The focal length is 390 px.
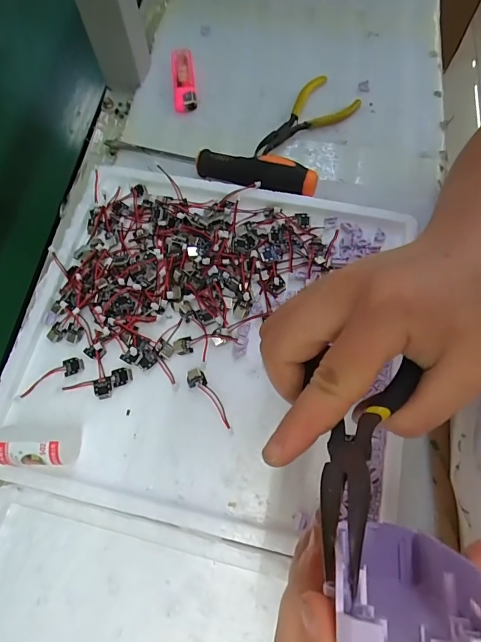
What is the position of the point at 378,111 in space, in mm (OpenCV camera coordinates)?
(131, -199, 375)

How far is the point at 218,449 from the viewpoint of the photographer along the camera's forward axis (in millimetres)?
261

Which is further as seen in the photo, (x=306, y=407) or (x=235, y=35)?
(x=235, y=35)

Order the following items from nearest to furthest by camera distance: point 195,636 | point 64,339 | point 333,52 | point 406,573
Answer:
point 406,573 < point 195,636 < point 64,339 < point 333,52

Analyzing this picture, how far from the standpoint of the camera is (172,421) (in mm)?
269

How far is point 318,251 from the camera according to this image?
0.307 m

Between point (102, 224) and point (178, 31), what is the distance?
31.4 centimetres

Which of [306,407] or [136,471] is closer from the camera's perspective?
[306,407]

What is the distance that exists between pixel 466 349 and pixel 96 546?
0.235m

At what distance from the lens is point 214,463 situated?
25.9cm

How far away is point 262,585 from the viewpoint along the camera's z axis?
23.1 cm

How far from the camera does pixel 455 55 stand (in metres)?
1.759

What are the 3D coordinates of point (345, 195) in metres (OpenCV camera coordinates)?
(0.094, -0.112, 0.350)

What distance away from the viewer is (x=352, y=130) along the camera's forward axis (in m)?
0.372

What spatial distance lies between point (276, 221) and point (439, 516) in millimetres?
237

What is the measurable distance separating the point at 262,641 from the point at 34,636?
130 mm

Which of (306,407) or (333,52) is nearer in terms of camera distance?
(306,407)

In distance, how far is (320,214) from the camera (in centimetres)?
31.8

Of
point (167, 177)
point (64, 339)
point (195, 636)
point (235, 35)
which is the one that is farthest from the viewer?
point (235, 35)

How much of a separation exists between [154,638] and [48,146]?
45.7 cm

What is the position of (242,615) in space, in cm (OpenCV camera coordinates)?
(0.1, 17.0, 22.8)

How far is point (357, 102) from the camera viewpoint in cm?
37.3

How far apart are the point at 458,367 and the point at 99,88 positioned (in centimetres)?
42.1
